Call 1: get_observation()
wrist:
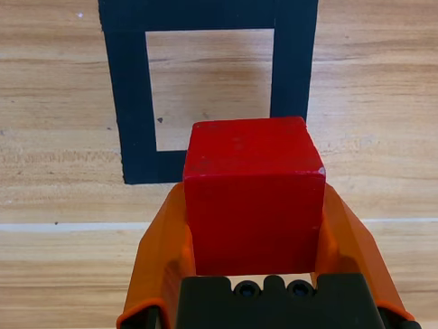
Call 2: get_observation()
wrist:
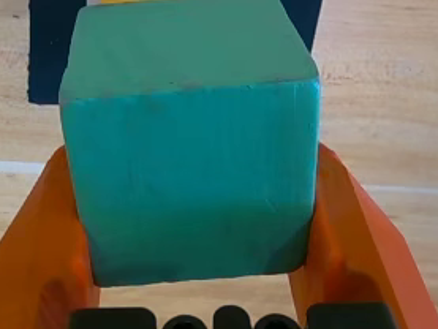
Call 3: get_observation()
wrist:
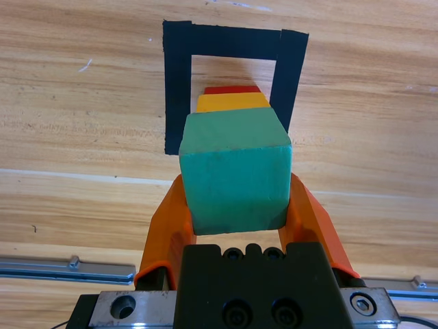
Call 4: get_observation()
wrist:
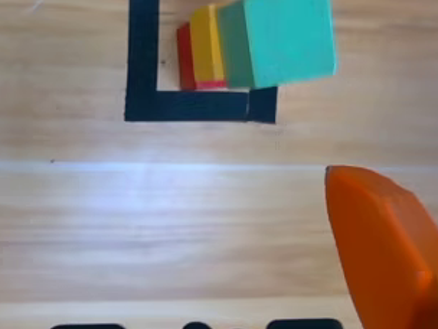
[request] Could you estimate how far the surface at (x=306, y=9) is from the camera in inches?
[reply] 10.3
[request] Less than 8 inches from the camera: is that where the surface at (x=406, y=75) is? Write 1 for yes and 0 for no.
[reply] 0
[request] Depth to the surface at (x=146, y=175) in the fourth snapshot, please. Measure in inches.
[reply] 14.4
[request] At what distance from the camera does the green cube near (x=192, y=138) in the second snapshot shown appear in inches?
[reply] 3.9
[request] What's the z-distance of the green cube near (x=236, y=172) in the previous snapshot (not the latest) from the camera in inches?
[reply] 3.9
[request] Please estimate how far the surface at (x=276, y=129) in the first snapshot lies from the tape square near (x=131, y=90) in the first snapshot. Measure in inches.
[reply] 3.8
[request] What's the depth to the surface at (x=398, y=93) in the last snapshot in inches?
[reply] 16.3
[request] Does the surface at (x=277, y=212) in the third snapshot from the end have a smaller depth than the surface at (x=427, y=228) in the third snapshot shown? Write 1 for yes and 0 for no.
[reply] 1
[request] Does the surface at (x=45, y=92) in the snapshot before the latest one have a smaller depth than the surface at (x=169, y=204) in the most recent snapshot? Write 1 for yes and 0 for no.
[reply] 1
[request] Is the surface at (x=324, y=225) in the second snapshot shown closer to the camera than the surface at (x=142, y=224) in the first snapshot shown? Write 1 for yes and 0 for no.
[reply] 1
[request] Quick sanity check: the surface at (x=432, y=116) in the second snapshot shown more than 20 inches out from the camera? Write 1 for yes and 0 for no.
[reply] 0
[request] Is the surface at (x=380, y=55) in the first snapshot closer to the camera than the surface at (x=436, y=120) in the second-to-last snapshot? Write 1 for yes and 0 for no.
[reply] 1
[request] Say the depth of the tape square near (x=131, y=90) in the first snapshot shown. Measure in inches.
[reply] 7.3
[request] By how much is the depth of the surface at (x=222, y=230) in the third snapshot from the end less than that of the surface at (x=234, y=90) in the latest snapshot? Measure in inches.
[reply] 10.5
